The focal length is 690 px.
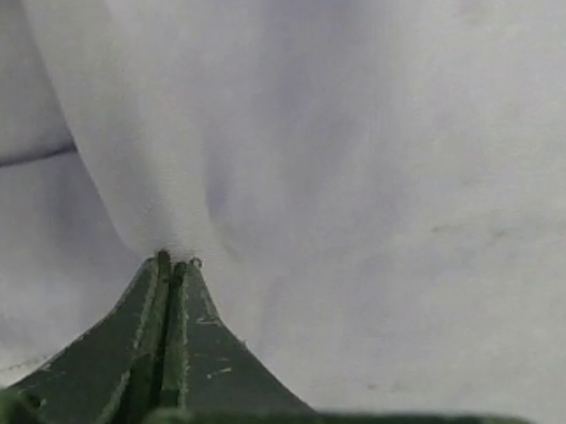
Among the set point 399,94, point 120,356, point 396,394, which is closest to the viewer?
point 120,356

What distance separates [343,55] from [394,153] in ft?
0.094

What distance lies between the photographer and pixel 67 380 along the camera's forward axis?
3.20 inches

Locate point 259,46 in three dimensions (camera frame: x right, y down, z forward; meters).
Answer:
(-0.006, -0.043, 0.180)

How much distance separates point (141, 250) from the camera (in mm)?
187

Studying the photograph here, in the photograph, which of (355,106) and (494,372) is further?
(494,372)

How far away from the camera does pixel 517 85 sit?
0.595ft

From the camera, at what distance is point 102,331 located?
10.0cm

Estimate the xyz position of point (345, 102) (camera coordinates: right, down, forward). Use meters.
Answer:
(0.016, -0.028, 0.180)

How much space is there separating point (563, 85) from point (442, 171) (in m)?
0.037

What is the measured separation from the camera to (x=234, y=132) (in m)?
0.183

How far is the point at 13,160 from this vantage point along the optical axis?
183 mm

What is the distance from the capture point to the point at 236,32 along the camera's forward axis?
7.06 inches

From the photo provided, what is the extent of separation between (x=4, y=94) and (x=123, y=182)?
0.042 m

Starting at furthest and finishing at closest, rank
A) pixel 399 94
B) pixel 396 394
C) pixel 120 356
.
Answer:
pixel 396 394 > pixel 399 94 > pixel 120 356

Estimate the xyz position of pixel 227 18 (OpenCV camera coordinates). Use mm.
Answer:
(-15, -51, 179)

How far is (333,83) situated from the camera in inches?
7.06

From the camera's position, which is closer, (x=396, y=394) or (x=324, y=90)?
(x=324, y=90)

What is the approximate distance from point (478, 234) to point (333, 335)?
0.048m

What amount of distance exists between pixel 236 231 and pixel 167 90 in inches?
1.66

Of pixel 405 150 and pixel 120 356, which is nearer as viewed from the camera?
pixel 120 356

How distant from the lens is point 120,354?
0.091m

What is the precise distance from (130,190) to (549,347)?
0.123m
